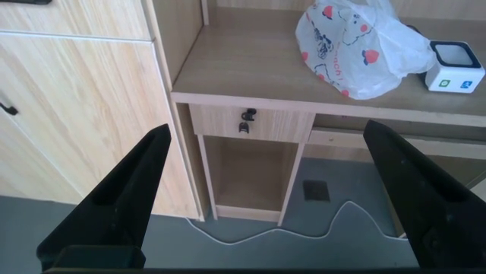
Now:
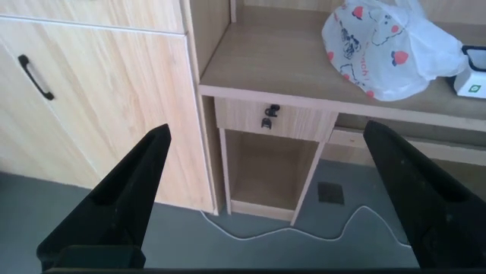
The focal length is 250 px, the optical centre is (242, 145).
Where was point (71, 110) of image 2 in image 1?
[39, 124]
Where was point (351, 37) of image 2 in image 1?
[324, 37]
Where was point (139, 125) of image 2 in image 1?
[113, 136]
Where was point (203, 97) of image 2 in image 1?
[178, 104]
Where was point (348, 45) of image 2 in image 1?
[322, 45]
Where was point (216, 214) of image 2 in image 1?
[202, 220]
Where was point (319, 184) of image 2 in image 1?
[304, 183]
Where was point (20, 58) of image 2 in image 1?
out of view
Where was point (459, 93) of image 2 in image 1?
[430, 89]
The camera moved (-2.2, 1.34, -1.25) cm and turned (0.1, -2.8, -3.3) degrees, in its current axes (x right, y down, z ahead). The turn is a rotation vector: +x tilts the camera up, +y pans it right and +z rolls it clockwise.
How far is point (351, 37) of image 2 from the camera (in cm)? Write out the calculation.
Match in image 1: (324, 37)
Lens distortion: small
Without the rotation = (324, 37) rotated by (-0.1, 2.8, 3.3) degrees = (344, 41)
Shift in x = 344 - 351 = -7 px, too small to triangulate
Depth by eye: about 50.8 cm
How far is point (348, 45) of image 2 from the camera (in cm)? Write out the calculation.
Match in image 1: (322, 45)
Lens distortion: small
Without the rotation = (322, 45) rotated by (-0.1, 2.8, 3.3) degrees = (341, 49)
Shift in x = 341 - 348 = -7 px, too small to triangulate
Depth by eye: about 52.2 cm
